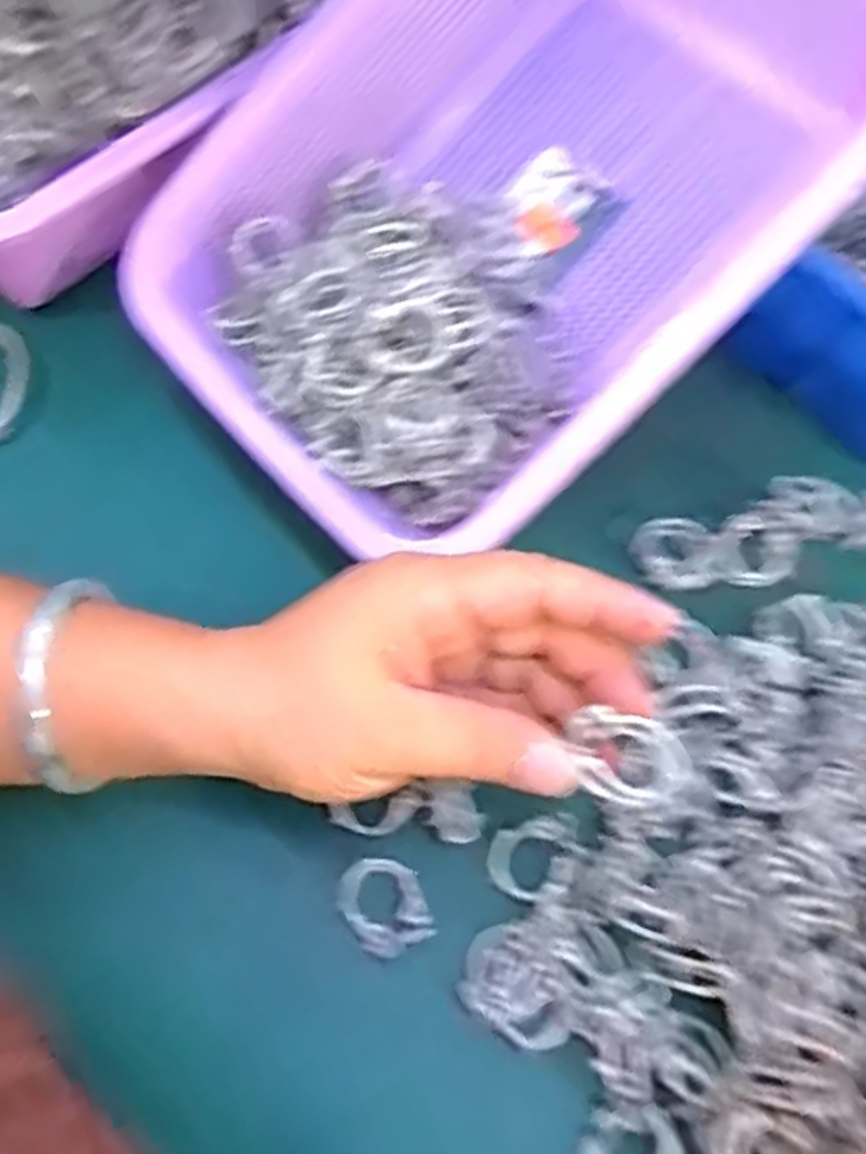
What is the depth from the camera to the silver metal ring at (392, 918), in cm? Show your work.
Edges: (359, 860), (409, 948)
Real span across the view: about 3.4 cm
Apparent span = sqrt((409 - 359)^2 + (948 - 860)^2) = 101 px
Focal length: about 970 px
Distance from the camera = focal length * real span / apparent span = 970 * 3.4 / 101 = 32.7 cm
